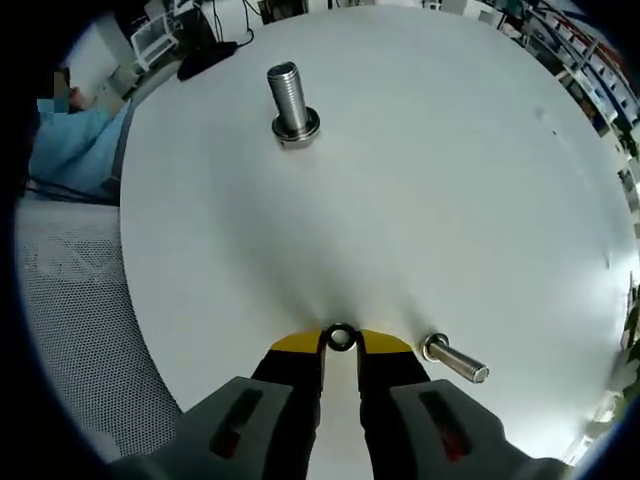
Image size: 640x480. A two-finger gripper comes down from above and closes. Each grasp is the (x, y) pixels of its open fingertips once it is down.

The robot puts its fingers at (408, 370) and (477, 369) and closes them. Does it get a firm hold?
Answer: Yes

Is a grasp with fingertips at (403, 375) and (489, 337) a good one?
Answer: Yes

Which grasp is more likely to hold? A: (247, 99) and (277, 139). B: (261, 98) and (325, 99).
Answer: B

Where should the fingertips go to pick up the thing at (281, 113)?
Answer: [[259, 93], [323, 119]]

